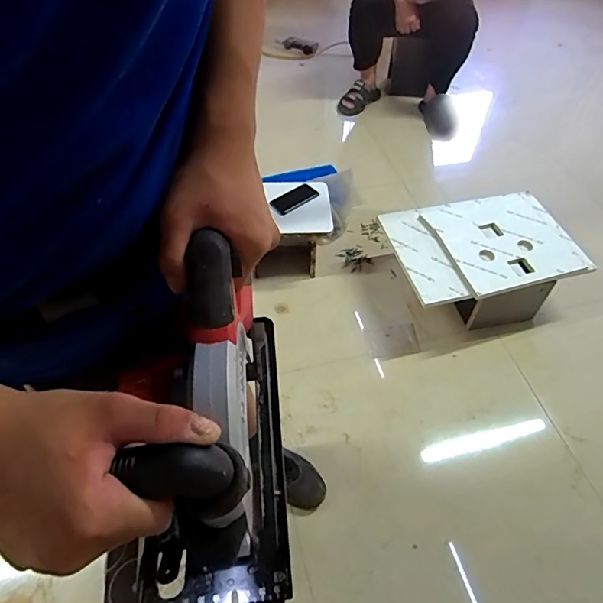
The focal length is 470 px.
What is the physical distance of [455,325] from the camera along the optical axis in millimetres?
1567

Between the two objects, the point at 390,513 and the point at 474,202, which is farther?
the point at 474,202

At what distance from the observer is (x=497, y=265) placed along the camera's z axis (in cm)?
143.7

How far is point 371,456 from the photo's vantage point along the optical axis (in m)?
1.317

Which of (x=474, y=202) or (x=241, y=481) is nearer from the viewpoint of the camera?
(x=241, y=481)

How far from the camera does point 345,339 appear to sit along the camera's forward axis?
153.4cm

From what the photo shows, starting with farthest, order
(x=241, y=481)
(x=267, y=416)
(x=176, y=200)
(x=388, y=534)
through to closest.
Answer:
(x=388, y=534), (x=267, y=416), (x=176, y=200), (x=241, y=481)

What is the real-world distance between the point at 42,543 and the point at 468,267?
1.359 m

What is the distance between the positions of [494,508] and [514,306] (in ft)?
2.011

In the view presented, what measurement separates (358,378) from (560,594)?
2.382ft

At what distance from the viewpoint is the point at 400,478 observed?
1.276m

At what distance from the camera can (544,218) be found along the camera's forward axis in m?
1.533

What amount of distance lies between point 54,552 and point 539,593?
49.96 inches

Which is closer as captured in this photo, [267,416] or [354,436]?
[267,416]

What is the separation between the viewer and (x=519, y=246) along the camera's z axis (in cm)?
148.1

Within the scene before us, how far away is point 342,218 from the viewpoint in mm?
1828

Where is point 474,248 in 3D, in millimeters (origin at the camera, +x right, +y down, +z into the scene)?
(563, -171, 1483)

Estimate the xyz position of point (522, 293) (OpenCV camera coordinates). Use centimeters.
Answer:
(69.2, -2.4, 142.8)

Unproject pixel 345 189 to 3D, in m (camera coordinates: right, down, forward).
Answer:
(0.175, -0.446, 1.839)

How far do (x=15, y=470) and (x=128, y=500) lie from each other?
2.18 inches

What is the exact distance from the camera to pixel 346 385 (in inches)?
56.61

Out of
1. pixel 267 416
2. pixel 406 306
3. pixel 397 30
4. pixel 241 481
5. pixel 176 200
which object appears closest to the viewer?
pixel 241 481
